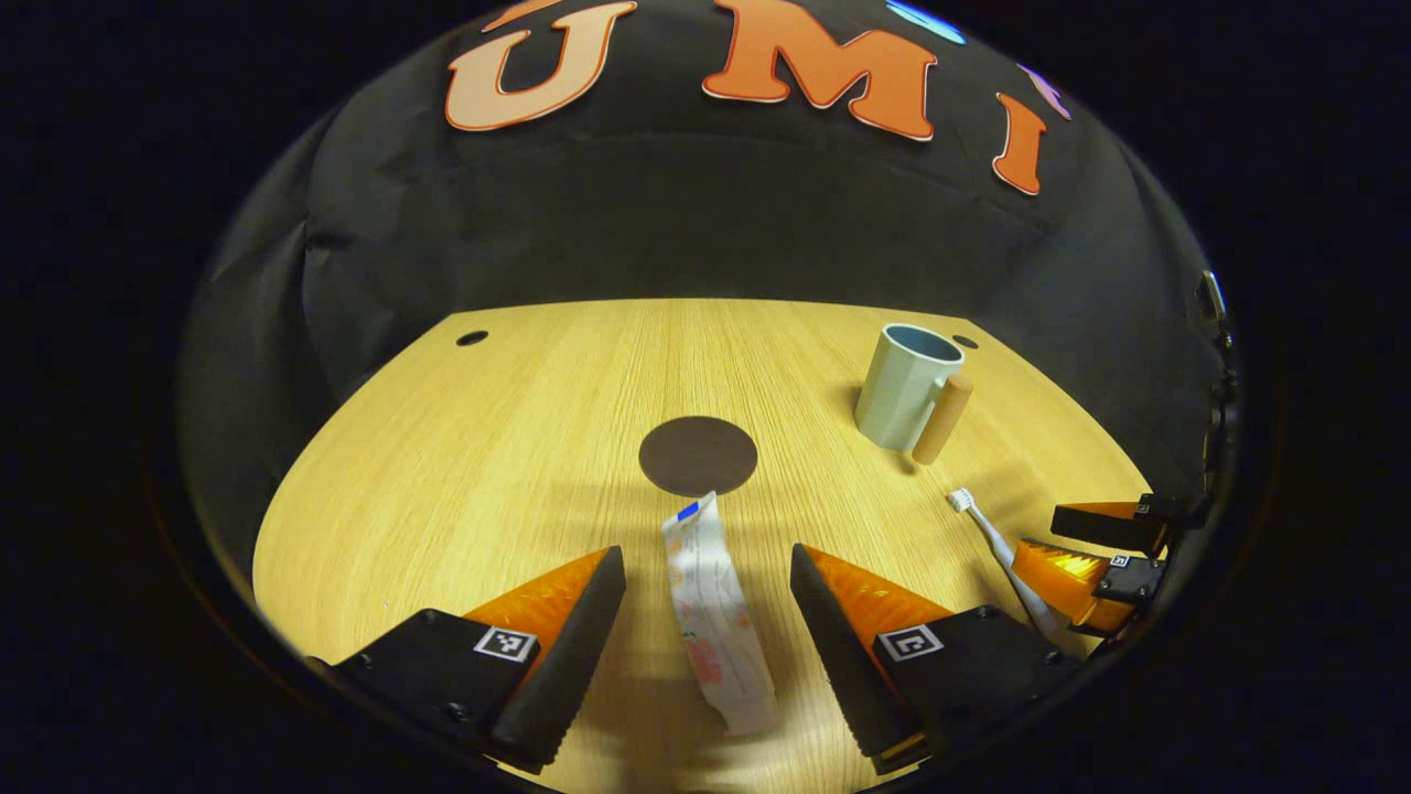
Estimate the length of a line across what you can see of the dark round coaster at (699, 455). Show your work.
True span ~ 8.9 cm
Edges: (638, 457), (757, 457)
Apparent span = 757 - 638 = 119 px
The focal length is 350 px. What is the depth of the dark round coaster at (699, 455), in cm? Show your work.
Distance from the camera = focal length * true span / apparent span = 350 * 8.9 / 119 = 26.2 cm
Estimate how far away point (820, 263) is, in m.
0.551
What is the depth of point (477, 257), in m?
0.479
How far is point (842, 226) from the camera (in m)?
0.500
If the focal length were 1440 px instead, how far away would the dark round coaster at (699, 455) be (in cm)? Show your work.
Distance from the camera = focal length * true span / apparent span = 1440 * 8.9 / 119 = 107.7 cm
